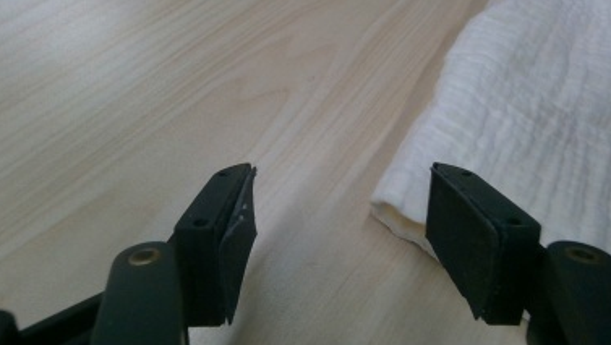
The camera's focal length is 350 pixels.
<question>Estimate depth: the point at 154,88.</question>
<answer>The point at 154,88 sits about 0.165 meters away.</answer>
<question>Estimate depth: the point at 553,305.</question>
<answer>The point at 553,305 sits about 0.060 meters away.</answer>
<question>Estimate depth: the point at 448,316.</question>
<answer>The point at 448,316 sits about 0.132 meters away.</answer>
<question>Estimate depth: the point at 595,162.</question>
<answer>The point at 595,162 sits about 0.171 meters away.</answer>
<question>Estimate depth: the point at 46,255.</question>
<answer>The point at 46,255 sits about 0.126 meters away.</answer>
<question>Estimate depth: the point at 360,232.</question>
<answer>The point at 360,232 sits about 0.143 meters away.</answer>
